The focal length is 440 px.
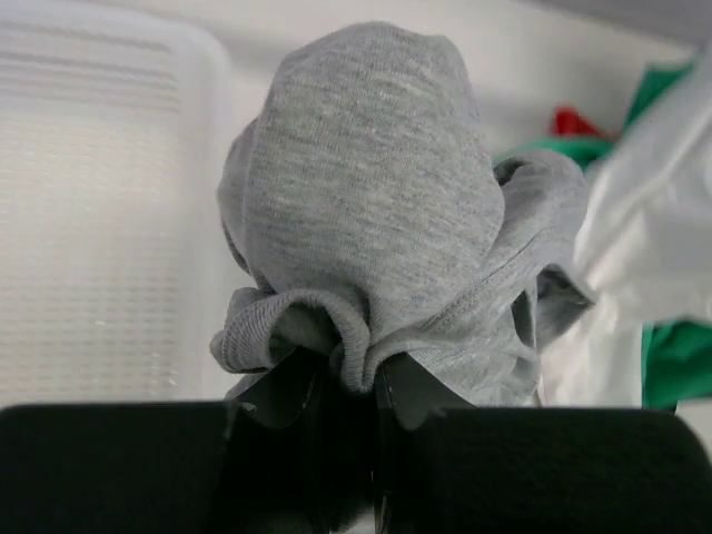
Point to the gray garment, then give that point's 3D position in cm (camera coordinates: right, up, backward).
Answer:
[367, 200], at (0.2, 1.7, -10.3)

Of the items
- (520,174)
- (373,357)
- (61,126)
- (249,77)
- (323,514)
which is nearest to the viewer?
(323,514)

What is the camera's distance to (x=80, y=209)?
1.302 feet

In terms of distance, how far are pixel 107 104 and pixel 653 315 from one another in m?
0.54

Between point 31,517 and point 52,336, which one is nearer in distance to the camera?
point 31,517

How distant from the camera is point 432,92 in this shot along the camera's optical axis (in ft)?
0.36

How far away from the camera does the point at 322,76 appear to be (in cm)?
10.7

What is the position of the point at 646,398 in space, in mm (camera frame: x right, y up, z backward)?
(309, -134, -462)

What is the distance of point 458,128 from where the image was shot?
0.380 ft

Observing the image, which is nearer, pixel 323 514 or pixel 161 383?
pixel 323 514

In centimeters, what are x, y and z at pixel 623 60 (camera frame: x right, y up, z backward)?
(37.0, 29.8, -60.2)

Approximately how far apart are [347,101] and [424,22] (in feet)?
1.68

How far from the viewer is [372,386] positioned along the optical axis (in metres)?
0.09

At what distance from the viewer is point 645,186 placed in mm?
394

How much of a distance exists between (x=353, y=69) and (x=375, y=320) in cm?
6.1

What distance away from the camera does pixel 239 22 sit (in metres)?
0.47

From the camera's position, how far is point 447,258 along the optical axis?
4.37 inches

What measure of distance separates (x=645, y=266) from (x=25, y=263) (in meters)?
0.55
